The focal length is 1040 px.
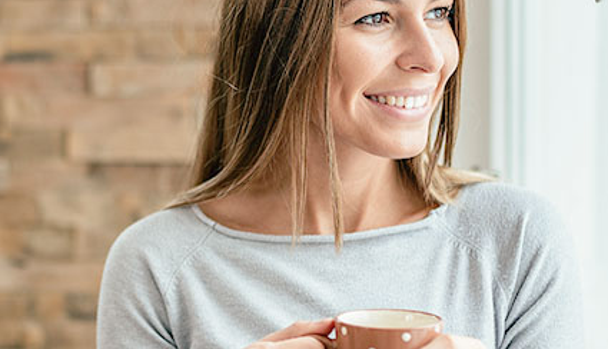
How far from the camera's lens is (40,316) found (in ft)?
8.30

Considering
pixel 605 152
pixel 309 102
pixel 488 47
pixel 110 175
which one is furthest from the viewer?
pixel 110 175

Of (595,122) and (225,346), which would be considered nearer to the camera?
(225,346)

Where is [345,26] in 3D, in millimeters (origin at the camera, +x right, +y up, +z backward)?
(41, 146, -1021)

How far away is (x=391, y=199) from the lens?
3.90 feet

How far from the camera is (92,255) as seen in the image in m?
2.49

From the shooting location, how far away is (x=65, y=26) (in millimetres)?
2454

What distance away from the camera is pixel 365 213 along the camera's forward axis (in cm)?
117

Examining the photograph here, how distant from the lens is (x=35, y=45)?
248cm

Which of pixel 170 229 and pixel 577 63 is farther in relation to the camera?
pixel 577 63

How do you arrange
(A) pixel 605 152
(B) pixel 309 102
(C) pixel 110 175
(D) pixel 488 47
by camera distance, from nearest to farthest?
(B) pixel 309 102 → (A) pixel 605 152 → (D) pixel 488 47 → (C) pixel 110 175

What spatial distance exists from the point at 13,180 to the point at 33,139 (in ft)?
0.37

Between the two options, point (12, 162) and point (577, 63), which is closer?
point (577, 63)

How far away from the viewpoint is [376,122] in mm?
1025

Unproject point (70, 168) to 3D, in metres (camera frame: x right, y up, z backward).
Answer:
(-0.54, 0.01, -2.48)

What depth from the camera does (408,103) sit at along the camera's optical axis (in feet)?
3.34

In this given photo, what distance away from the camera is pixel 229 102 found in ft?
3.80

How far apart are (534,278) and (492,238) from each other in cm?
7

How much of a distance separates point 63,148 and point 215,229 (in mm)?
1393

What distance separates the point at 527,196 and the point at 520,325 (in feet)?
0.51

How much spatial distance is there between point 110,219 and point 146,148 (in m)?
0.20

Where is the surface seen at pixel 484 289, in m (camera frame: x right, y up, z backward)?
(0.19, -0.12, -1.08)

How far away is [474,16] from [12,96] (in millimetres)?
1169
